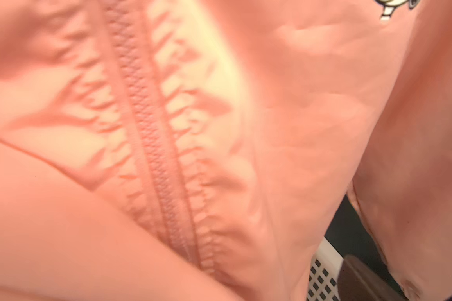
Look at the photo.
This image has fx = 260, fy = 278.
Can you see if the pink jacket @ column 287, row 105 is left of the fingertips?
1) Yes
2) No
2

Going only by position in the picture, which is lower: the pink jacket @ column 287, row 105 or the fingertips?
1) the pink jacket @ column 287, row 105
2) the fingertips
2

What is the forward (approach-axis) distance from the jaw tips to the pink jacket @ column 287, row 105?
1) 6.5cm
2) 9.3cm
1

